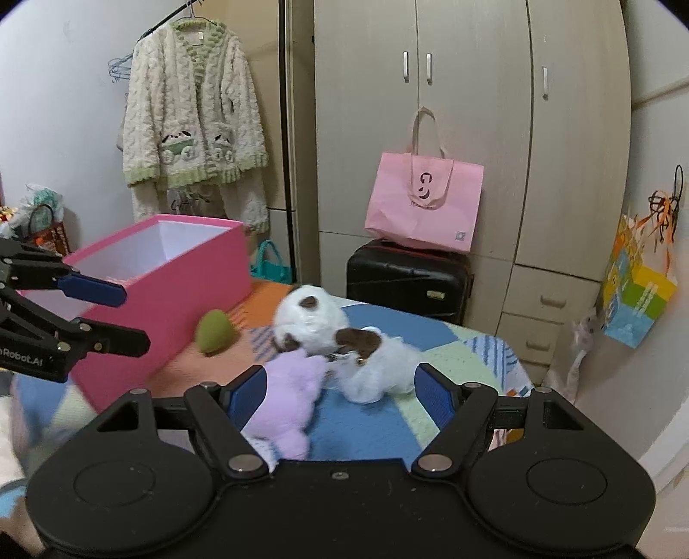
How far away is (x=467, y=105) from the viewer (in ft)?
2.51

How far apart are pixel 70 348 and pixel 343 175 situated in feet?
3.36

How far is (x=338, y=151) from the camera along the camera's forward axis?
99.7 centimetres

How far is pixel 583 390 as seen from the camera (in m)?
0.81

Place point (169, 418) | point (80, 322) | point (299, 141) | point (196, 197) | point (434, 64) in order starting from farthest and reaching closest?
point (196, 197)
point (299, 141)
point (434, 64)
point (80, 322)
point (169, 418)

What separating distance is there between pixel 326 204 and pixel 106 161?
44.86 inches

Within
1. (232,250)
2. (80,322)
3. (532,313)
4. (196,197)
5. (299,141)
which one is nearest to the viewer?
(80,322)

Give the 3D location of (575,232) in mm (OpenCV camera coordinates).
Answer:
(739, -206, 789)

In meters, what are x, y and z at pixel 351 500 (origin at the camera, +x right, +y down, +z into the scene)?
(0.002, 0.035, 0.047)

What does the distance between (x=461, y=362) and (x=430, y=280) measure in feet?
1.73

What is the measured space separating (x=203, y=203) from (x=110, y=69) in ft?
2.76

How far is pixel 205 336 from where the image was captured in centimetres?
33.3

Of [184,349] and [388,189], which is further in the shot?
[388,189]

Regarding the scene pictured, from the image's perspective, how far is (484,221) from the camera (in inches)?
35.85

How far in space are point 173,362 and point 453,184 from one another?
2.626 feet

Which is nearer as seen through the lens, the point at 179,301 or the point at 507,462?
the point at 507,462

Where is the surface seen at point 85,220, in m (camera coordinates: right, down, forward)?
(-1.224, -0.376, 1.155)

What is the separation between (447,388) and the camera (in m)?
0.11

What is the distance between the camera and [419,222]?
2.823 feet

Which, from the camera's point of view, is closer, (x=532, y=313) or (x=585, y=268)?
(x=585, y=268)

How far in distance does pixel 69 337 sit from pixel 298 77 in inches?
51.35

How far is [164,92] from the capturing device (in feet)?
2.54

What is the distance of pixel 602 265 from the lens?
0.79 meters
